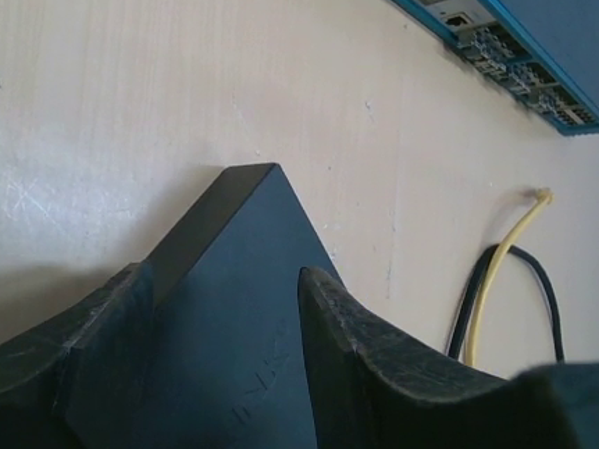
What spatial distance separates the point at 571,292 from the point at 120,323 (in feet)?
1.886

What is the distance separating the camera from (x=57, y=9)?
147mm

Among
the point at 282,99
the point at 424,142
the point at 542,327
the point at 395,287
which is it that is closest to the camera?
the point at 282,99

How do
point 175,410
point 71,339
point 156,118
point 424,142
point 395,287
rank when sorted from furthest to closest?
point 424,142 > point 395,287 > point 156,118 > point 175,410 > point 71,339

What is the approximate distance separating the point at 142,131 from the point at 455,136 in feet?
0.795

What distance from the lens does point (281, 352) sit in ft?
0.617

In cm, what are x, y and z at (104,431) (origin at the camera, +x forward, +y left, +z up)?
(9.9, 3.6, -3.9)

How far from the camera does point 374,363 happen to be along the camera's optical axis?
0.081 m

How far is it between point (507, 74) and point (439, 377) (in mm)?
354

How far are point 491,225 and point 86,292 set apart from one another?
1.066 ft

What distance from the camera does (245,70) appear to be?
0.679 ft

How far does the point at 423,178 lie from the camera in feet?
1.061

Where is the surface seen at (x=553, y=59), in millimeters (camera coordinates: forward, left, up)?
(380, -170, 111)

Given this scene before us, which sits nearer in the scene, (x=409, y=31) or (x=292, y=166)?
(x=292, y=166)

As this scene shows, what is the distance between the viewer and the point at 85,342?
3.49 inches

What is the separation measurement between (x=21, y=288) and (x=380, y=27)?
223 mm

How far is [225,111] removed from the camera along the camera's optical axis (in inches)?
7.83

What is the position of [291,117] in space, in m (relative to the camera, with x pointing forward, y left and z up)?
(0.229, 0.004, 0.045)

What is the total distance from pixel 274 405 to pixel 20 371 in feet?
0.392

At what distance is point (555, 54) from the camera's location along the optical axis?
0.382 metres

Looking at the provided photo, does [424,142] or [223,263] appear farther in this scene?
[424,142]

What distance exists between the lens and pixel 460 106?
0.367 m

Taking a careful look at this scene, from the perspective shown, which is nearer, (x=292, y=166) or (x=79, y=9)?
(x=79, y=9)
